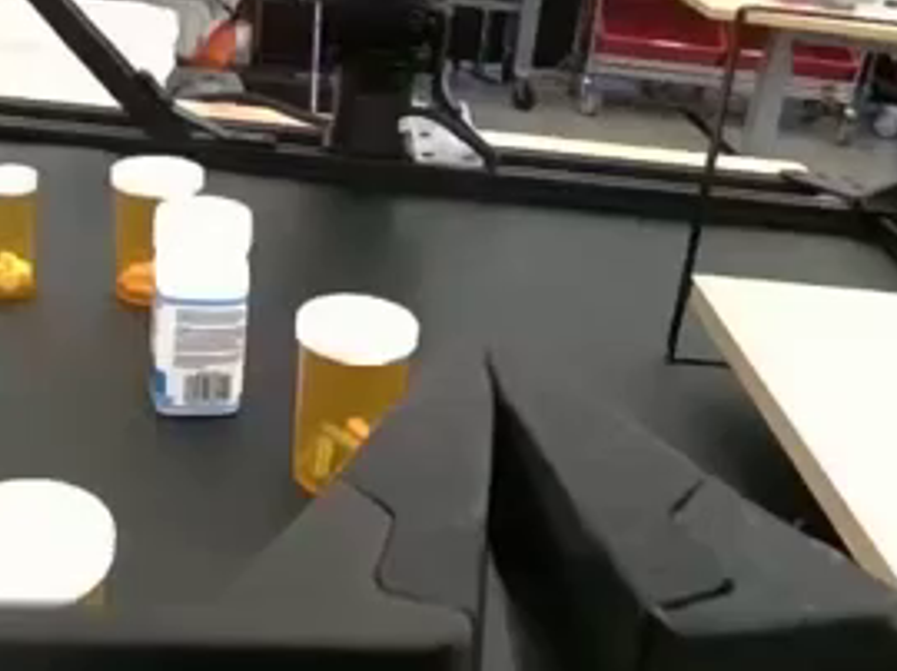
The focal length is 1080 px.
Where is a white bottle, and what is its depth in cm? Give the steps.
Position in the image: (204, 224)
Endpoints: (197, 414), (203, 198)
Apparent size = sqrt((203 - 197)**2 + (414 - 198)**2) = 216 px
Real size ~ 8.9 cm
Distance = focal length * real size / apparent size = 1080 * 8.9 / 216 = 44.5 cm
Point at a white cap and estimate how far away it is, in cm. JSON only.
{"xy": [24, 536], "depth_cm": 26.5}
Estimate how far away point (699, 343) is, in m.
0.559
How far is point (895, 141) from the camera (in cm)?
390.2
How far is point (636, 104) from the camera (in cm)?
423.9
